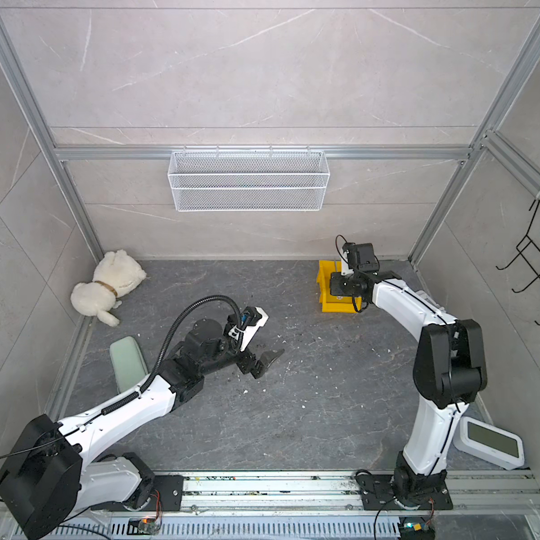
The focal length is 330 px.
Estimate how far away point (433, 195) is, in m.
1.074
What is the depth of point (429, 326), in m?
0.549
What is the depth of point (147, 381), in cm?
55.0
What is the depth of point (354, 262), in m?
0.799
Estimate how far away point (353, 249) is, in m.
0.799
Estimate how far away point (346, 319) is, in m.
1.068
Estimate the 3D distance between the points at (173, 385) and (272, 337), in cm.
49.5
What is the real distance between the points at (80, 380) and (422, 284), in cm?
120.8
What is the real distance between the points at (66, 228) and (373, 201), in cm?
99.8
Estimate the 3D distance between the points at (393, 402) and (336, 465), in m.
0.242
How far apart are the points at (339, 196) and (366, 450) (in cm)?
74.0
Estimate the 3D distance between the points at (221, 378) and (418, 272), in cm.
86.5
